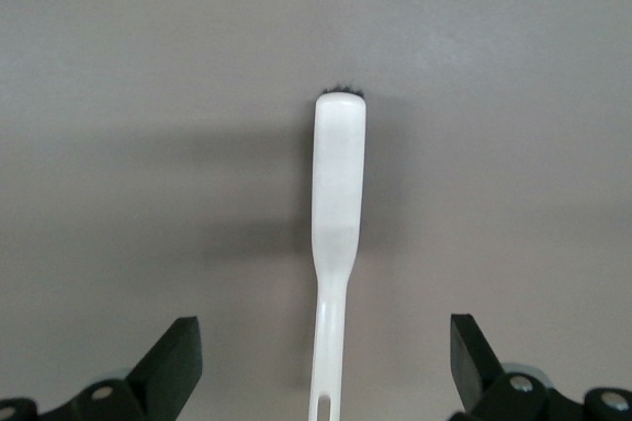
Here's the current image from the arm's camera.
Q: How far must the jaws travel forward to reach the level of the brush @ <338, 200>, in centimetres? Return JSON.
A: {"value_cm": 16.4}
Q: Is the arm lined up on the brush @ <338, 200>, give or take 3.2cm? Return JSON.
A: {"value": true}
